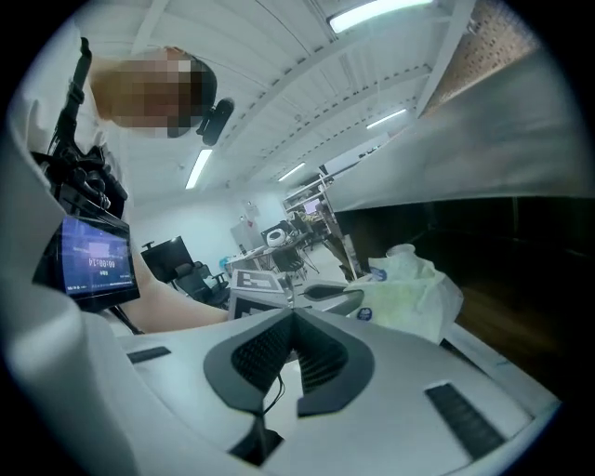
Prompt: If you stretched a string from the surface at (171, 201) straight to the surface at (346, 328), how long would it be?
1) 4.22 metres 2) 2.17 metres 3) 1.11 metres
Response: 1

Prompt: If you stretched a string from the surface at (370, 112) straight to the surface at (258, 162), how long would it be?
1) 1.74 metres 2) 6.13 metres 3) 3.26 metres 4) 0.93 metres
Response: 3

Prompt: If you stretched a string from the surface at (353, 128) straight to the surface at (415, 152), how long would it be?
1) 8.72 metres 2) 4.55 metres
Response: 2

Prompt: whether the surface at (346, 328) is farther from the viewer than the surface at (170, 235)
1) No 2) Yes
Response: 1

Prompt: Distance of the surface at (171, 201) from the lens?
1) 2.71 metres 2) 1.68 metres
Response: 1

Prompt: Estimate the depth separation of the surface at (353, 128) relative to the surface at (370, 112).
1) 0.62 metres 2) 0.38 metres
Response: 1

